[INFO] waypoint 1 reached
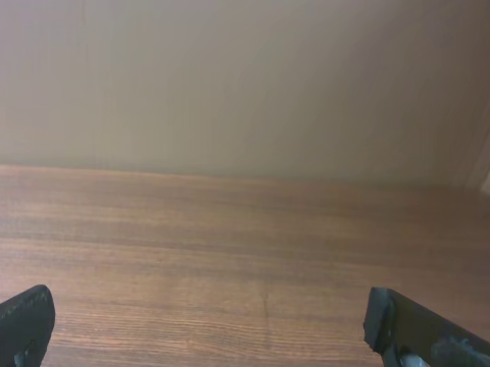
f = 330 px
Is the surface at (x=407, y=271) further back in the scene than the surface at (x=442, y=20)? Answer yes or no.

No.

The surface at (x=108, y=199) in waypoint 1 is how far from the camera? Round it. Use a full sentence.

Relative to the camera, the surface at (x=108, y=199) in waypoint 1 sits at a depth of 20 inches.

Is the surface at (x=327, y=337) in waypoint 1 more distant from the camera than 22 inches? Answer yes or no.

No.

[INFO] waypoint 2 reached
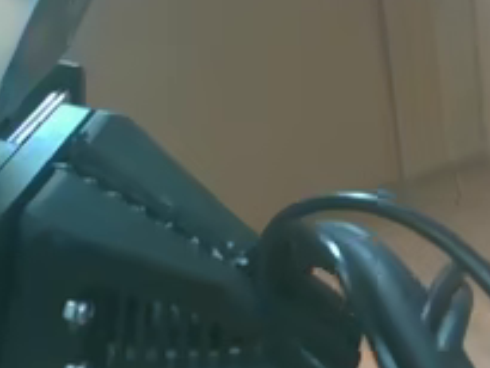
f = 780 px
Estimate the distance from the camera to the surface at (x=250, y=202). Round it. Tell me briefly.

The camera depth at the surface at (x=250, y=202) is 40 inches.

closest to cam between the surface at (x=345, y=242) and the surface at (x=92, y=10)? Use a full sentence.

Of the surface at (x=345, y=242) and the surface at (x=92, y=10), the lower depth value goes to the surface at (x=345, y=242).

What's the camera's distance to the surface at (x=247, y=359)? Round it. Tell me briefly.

The surface at (x=247, y=359) sits 7 inches from the camera.

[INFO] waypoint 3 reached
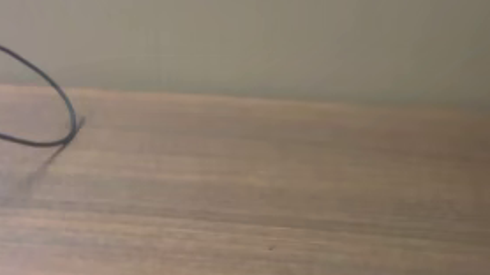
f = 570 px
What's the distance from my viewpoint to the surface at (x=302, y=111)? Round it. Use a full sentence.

Measured from the camera, the surface at (x=302, y=111) is 24 inches away.

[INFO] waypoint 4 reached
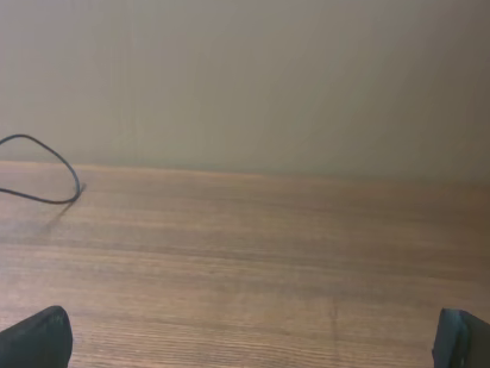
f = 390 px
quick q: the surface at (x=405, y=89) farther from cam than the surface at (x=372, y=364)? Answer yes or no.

Yes.

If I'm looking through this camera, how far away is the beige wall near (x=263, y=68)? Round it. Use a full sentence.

The range from the camera to the beige wall near (x=263, y=68) is 23 inches.

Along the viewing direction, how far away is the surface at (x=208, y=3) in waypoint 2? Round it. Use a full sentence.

The distance from the camera to the surface at (x=208, y=3) in waypoint 2 comes out to 37 inches.

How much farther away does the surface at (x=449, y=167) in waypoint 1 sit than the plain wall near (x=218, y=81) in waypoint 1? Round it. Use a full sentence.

Seen from the camera, the surface at (x=449, y=167) in waypoint 1 lies further off than the plain wall near (x=218, y=81) in waypoint 1 by about 4 inches.

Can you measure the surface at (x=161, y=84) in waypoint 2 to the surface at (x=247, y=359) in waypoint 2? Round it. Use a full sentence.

The distance of the surface at (x=161, y=84) in waypoint 2 from the surface at (x=247, y=359) in waypoint 2 is about 31 inches.

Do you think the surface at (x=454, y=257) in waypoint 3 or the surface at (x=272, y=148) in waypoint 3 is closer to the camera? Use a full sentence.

Of the surface at (x=272, y=148) in waypoint 3 and the surface at (x=454, y=257) in waypoint 3, the one nearer the lens is the surface at (x=454, y=257) in waypoint 3.

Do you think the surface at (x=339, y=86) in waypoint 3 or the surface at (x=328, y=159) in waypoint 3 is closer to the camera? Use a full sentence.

Out of the surface at (x=339, y=86) in waypoint 3 and the surface at (x=328, y=159) in waypoint 3, closest to the camera is the surface at (x=328, y=159) in waypoint 3.

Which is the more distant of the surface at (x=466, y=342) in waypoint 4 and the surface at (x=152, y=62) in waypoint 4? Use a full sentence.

Given the surface at (x=466, y=342) in waypoint 4 and the surface at (x=152, y=62) in waypoint 4, the farther one from the lens is the surface at (x=152, y=62) in waypoint 4.

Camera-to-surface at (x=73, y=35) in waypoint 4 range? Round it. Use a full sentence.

From where the picture was taken, the surface at (x=73, y=35) in waypoint 4 is about 23 inches away.

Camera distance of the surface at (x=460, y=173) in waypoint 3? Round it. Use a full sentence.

From where the picture was taken, the surface at (x=460, y=173) in waypoint 3 is about 19 inches away.

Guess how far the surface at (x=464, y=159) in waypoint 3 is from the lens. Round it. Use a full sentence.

From the look of it, the surface at (x=464, y=159) in waypoint 3 is 20 inches from the camera.

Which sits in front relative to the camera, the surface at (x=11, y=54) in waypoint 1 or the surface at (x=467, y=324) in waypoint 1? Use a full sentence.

For the surface at (x=11, y=54) in waypoint 1 versus the surface at (x=467, y=324) in waypoint 1, closer to the camera is the surface at (x=467, y=324) in waypoint 1.

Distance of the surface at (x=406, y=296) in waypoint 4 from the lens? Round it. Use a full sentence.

Seen from the camera, the surface at (x=406, y=296) in waypoint 4 lies at a depth of 15 inches.

